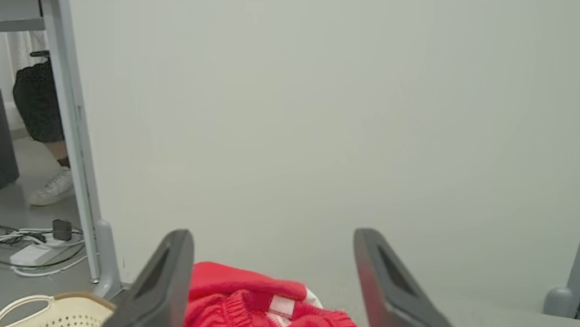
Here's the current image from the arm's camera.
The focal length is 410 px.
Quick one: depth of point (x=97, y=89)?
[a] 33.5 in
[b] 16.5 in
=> a
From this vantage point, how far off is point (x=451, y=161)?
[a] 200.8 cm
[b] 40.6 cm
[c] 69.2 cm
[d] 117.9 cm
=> c
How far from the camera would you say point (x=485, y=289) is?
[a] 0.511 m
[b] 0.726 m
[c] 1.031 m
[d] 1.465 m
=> b
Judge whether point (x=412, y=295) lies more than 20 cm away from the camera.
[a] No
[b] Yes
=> a
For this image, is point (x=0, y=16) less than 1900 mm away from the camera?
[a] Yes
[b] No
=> a
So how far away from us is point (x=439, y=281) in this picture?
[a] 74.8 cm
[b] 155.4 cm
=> a
